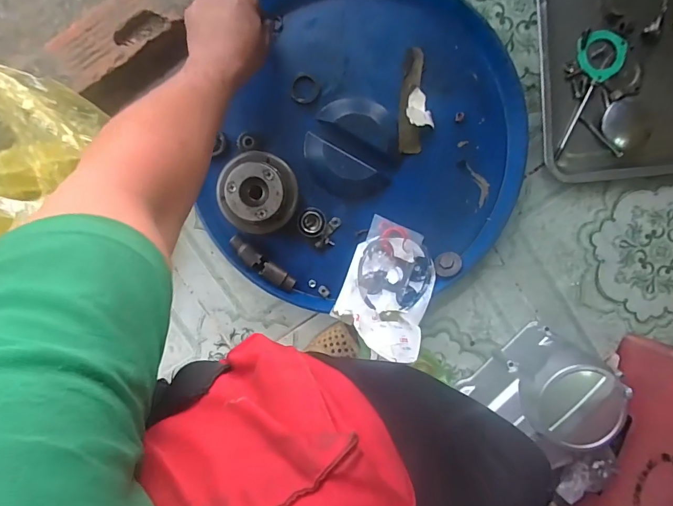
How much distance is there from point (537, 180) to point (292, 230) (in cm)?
35.3

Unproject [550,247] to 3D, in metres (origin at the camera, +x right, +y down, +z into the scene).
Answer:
(0.311, -0.008, 0.580)

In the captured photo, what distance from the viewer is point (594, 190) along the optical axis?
0.569 m

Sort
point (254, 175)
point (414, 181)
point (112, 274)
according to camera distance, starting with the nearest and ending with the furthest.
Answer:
point (112, 274)
point (254, 175)
point (414, 181)

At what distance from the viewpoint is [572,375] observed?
474mm

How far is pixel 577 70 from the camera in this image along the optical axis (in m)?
0.551

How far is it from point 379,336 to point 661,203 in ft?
1.528

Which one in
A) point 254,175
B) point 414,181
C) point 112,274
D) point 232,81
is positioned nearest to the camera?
point 112,274

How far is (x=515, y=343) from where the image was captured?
0.574 metres

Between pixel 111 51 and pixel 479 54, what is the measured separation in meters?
0.481

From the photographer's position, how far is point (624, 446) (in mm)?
519

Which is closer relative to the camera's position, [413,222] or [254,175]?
[254,175]

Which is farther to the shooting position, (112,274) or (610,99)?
(610,99)

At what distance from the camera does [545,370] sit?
494mm

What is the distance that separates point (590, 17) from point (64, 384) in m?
0.705

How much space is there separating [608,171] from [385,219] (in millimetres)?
319

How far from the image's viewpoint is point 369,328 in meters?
0.461

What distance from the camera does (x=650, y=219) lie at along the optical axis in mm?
571

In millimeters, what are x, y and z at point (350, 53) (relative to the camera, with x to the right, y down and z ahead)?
(19, -274, 551)

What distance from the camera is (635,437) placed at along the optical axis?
20.06 inches

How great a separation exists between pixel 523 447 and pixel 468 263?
0.431 m

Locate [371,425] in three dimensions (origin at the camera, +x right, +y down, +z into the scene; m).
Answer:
(0.011, 0.056, 0.128)

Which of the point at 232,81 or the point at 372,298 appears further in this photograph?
the point at 372,298
